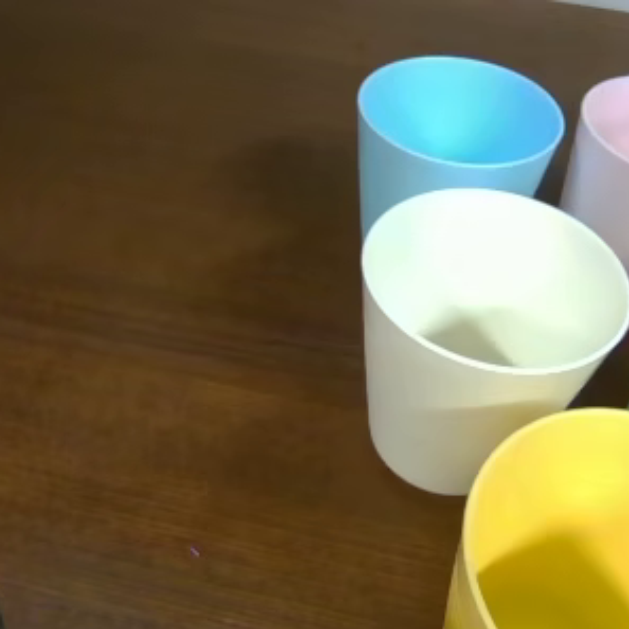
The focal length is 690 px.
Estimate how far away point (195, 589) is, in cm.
21.9
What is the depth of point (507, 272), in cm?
23.3
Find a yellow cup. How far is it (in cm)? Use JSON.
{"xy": [619, 511], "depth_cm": 18.4}
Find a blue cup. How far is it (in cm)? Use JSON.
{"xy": [458, 119], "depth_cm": 28.5}
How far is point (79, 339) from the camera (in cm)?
28.3
